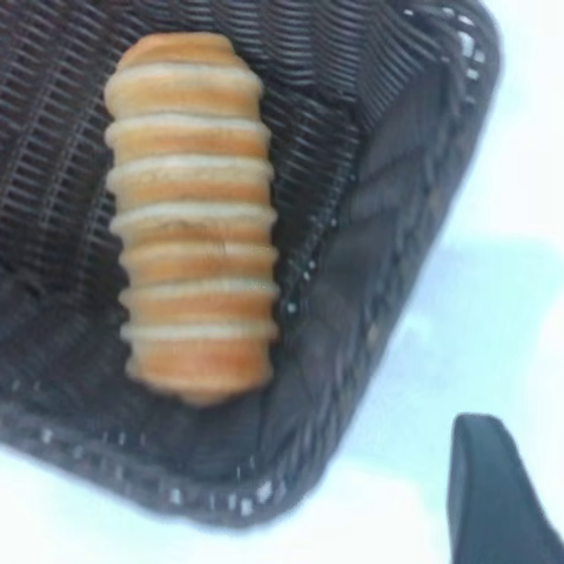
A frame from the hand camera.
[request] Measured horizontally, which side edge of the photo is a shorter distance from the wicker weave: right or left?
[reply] right
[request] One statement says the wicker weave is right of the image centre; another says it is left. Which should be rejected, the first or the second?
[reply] the second
